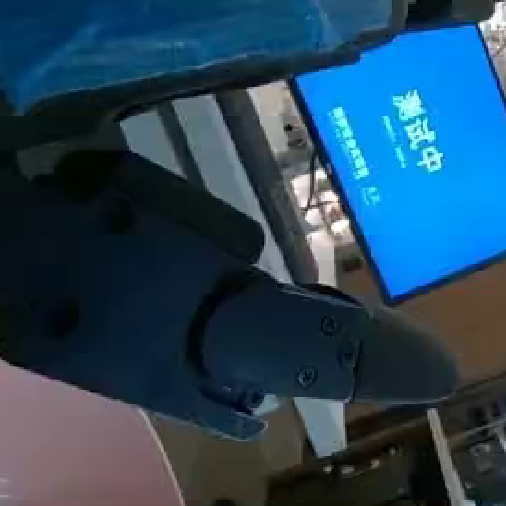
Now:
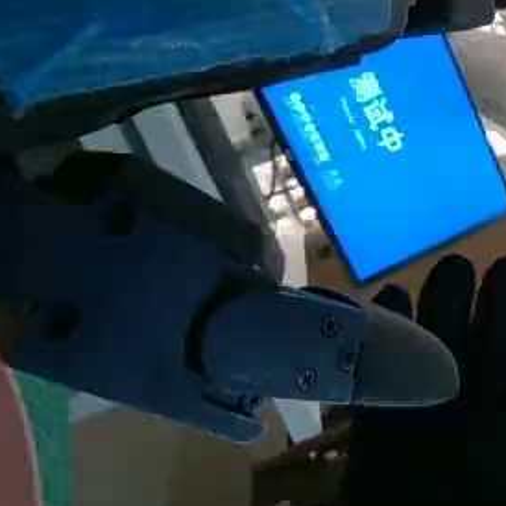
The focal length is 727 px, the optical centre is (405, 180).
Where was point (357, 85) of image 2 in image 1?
[401, 104]
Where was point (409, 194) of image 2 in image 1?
[445, 215]
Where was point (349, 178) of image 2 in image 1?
[388, 195]
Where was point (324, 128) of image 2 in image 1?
[364, 144]
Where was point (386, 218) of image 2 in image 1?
[422, 238]
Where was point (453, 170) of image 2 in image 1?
[491, 193]
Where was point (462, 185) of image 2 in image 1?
[500, 209]
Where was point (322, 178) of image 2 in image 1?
[360, 193]
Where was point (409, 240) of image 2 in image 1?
[443, 261]
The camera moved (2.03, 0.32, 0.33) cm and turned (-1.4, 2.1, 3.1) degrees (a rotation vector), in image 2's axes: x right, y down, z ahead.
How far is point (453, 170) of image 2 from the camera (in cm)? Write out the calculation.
Match in image 1: (491, 193)
Lens distortion: small
Corrected for the turn = (491, 193) rotated by (1.4, -2.1, -3.1) degrees = (464, 171)
Disparity in x = 464 − 453 = 11 px
Pixels from centre = 464 − 405 = 59 px
Depth = (focal length × move right − pixels from centre × move ahead) ÷ disparity = (727 × 2.03 − 59 × 0.33) ÷ 11 = (1475.81 − 19.47) ÷ 11 = 1456.34 ÷ 11 = 132.4 cm
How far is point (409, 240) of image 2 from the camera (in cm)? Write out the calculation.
Match in image 1: (443, 261)
Lens distortion: small
Corrected for the turn = (443, 261) rotated by (1.4, -2.1, -3.1) degrees = (420, 242)
Disparity in x = 420 − 409 = 11 px
Pixels from centre = 420 − 405 = 15 px
Depth = (focal length × move right − pixels from centre × move ahead) ÷ disparity = (727 × 2.03 − 15 × 0.33) ÷ 11 = (1475.81 − 4.95) ÷ 11 = 1470.86 ÷ 11 = 133.7 cm
